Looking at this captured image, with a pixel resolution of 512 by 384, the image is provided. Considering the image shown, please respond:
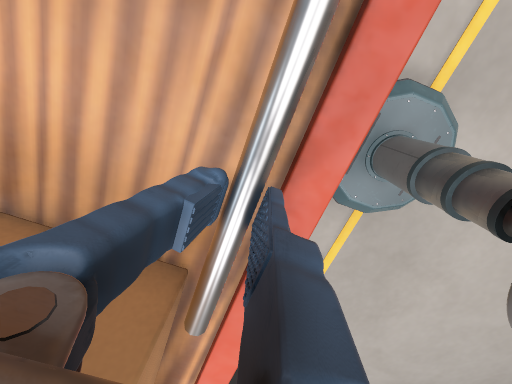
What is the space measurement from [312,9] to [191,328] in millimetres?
213

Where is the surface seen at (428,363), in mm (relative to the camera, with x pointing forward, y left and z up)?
(1560, -1265, -1258)

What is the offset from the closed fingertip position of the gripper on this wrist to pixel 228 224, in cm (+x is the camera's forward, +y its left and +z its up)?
(-1.3, 1.9, -1.1)

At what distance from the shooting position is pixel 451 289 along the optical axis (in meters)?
1.29

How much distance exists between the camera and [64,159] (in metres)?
0.19

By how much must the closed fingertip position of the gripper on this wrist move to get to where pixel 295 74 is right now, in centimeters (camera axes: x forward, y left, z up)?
(-4.5, -1.6, 6.4)

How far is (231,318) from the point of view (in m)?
0.23

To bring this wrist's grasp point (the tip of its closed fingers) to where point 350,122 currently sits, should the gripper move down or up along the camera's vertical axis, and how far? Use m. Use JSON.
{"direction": "up", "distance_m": 0.058}

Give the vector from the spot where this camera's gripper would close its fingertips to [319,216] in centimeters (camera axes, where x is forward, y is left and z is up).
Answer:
(3.6, -5.2, -1.2)

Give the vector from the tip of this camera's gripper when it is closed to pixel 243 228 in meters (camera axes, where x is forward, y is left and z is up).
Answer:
(-0.010, 0.010, -0.014)

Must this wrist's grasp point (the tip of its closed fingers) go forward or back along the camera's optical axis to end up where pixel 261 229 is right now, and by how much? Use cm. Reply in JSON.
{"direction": "back", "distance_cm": 3.8}

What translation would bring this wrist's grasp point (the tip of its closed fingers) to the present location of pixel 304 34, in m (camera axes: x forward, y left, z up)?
(-0.051, -0.019, 0.078)

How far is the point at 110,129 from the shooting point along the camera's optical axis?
17.5cm

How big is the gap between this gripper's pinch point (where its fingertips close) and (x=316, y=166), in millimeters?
57

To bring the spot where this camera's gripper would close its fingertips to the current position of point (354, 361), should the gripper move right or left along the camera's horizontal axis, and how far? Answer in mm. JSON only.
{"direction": "right", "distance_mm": 20}

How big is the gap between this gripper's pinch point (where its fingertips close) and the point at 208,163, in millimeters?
66

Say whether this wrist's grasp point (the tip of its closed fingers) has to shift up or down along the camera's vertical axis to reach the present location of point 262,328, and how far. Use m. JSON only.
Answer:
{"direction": "down", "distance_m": 0.029}

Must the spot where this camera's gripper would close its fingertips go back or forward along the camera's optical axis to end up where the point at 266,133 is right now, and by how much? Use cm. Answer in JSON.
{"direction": "back", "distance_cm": 3.5}
